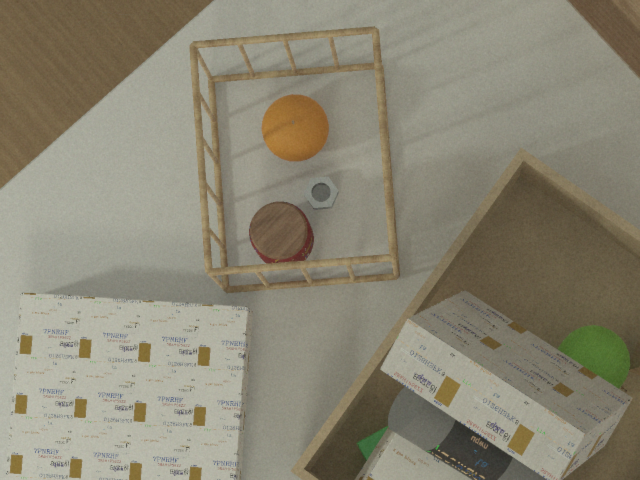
Estimate the distance from the camera to the point at 55,69. [metres]
=> 3.34
what is distance of the box at 506,384 to the camera
[metres]
=> 2.31
Camera-to-nut at 326,203 range, in metres?
=> 2.58
Does the gap between the lens and the jar at 281,233 exceed 1 meter? (Y/N)
=> Y
Judging from the image, how far is the point at 202,351 from the box at 506,384, in metres?
=> 0.36
Would the point at 7,249 be more than 4.8 meters from the camera in this shot? (Y/N)
=> N
